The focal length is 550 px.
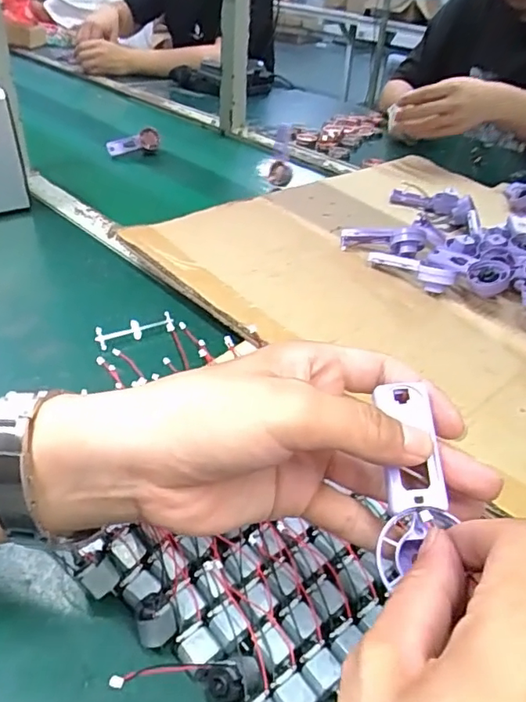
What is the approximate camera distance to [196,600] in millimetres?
305

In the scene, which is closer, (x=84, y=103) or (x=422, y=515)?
(x=422, y=515)

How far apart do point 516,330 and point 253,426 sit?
1.405 feet

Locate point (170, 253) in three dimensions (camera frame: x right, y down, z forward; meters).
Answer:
(-0.096, -0.101, 0.571)

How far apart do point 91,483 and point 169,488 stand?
0.03 meters

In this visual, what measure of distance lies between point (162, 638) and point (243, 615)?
44 mm

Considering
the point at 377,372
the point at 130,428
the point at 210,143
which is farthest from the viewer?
the point at 210,143

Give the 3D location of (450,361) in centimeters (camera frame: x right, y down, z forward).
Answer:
(16.9, 1.0, 49.6)

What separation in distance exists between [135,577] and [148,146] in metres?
0.82

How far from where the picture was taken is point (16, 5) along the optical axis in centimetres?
216.2

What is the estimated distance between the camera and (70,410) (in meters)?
0.23

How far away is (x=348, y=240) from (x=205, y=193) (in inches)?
13.85

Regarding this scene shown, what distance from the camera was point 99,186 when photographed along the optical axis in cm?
90.2

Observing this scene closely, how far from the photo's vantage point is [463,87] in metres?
0.84

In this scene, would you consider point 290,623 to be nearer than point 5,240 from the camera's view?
Yes

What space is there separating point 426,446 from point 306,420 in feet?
0.20

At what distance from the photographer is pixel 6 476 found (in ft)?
0.81

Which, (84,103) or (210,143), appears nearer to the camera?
(210,143)

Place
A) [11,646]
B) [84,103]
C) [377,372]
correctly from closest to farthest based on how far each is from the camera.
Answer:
[377,372], [11,646], [84,103]

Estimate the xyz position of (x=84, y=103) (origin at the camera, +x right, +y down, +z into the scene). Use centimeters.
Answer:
(-41.0, -56.7, 126.6)

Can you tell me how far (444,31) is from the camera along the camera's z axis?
1.23 meters

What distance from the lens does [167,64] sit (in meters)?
1.41

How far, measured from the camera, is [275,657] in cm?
28.3
